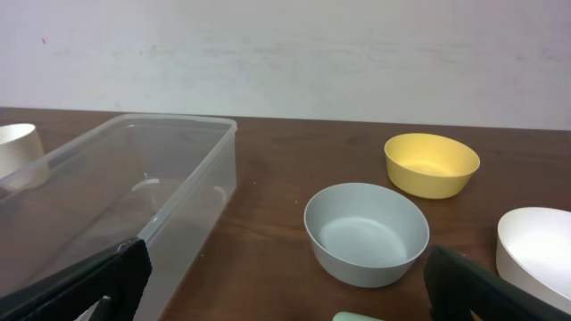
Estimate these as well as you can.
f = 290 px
(1) In the camera's frame, what displacement brings the yellow bowl at pixel (433, 163) to where the white bowl at pixel (533, 227) is? Give left/right, up/down and forward/back.
A) left by 22 mm / down by 62 mm / back by 154 mm B) left by 22 mm / up by 62 mm / back by 154 mm C) right by 22 mm / down by 62 mm / back by 154 mm D) right by 22 mm / up by 62 mm / back by 154 mm
Solution: C
(2) gripper close to the container at pixel (366, 223): should it move right or left to back off?
A) right B) left
Solution: B
(3) Which vertical direction in the image is the container at pixel (366, 223) from the yellow bowl at pixel (433, 163)? Pick up or down.
A) down B) up
Solution: A
